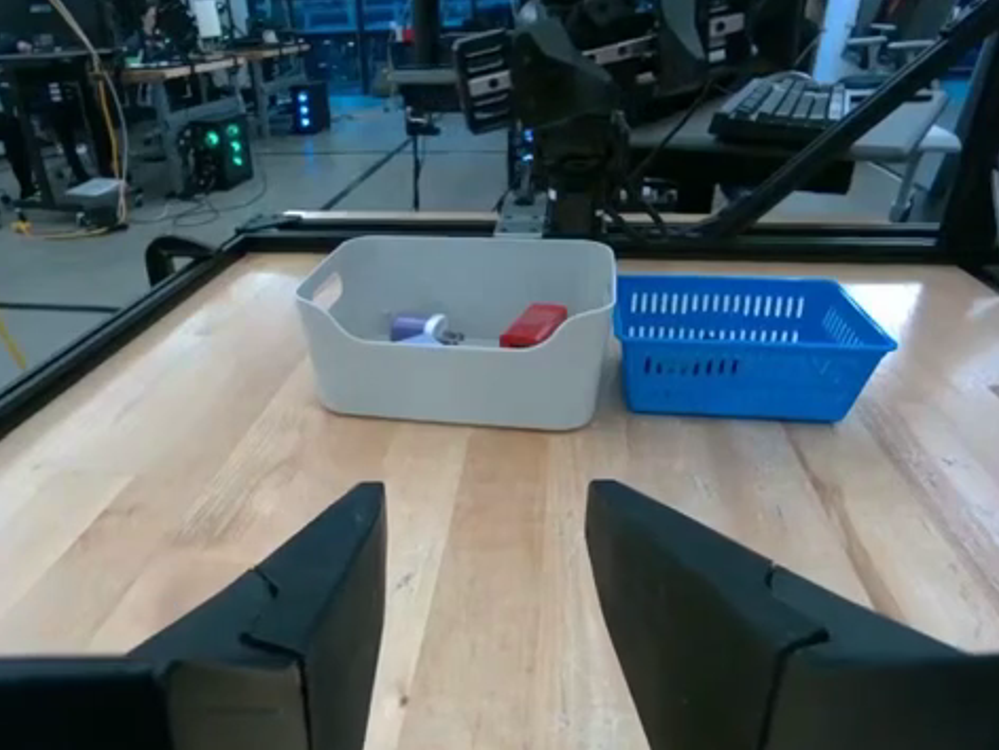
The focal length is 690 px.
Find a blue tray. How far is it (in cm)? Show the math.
Pixel: (746, 346)
Endpoints: (622, 345), (886, 351)
Size in pixels = sqrt((886 - 622)^2 + (351 - 345)^2) = 264 px
True size: about 14.0 cm
Distance from the camera = focal length * true size / size in pixels = 690 * 14.0 / 264 = 36.6 cm
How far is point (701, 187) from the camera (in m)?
0.93
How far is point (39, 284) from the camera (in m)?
3.23
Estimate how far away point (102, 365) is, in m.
0.53
